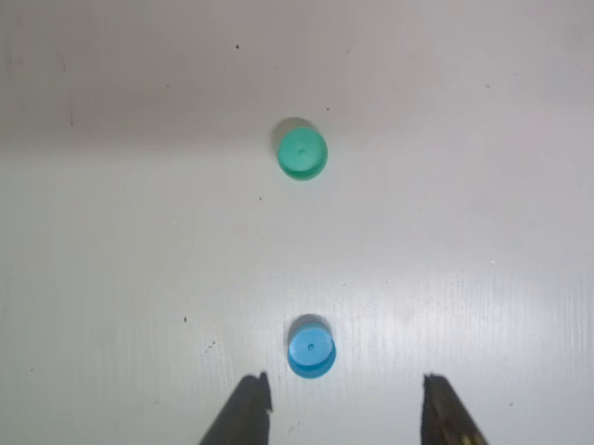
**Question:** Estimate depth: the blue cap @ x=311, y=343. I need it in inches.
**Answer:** Its depth is about 9 in.

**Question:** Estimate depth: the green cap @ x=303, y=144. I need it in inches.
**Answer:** Its depth is about 9 in.

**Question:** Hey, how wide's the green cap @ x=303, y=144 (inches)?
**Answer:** I'd say 1 in.

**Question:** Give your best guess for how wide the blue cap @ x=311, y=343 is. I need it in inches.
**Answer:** Looks like 1 in.

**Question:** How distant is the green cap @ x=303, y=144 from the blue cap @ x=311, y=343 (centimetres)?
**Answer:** Close to 10 cm.

